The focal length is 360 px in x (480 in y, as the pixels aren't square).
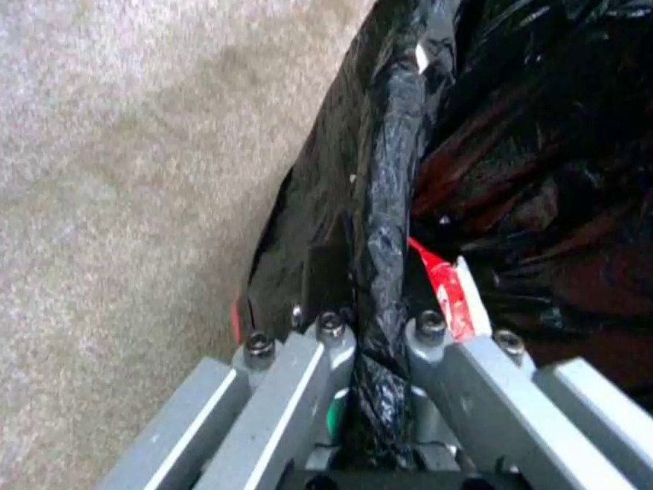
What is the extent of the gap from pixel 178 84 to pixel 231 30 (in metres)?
0.079

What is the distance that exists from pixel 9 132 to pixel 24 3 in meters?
0.085

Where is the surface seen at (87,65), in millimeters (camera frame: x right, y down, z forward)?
(-200, -113, 291)

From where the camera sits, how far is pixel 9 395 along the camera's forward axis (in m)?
0.230

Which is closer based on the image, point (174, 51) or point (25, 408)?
point (25, 408)

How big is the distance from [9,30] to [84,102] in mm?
62

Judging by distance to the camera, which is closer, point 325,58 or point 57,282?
point 57,282

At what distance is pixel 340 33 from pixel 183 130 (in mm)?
231

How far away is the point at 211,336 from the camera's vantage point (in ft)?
0.992

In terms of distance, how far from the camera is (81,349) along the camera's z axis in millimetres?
254

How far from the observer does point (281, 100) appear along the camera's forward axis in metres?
0.384

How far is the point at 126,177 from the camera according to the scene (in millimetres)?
291

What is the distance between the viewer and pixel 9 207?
0.814 ft

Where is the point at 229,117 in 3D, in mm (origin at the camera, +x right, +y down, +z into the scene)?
(-96, -95, 349)

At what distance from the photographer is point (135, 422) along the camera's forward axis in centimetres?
26.2

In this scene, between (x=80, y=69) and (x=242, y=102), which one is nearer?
(x=80, y=69)

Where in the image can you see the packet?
[448,290]

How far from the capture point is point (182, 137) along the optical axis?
1.053 feet
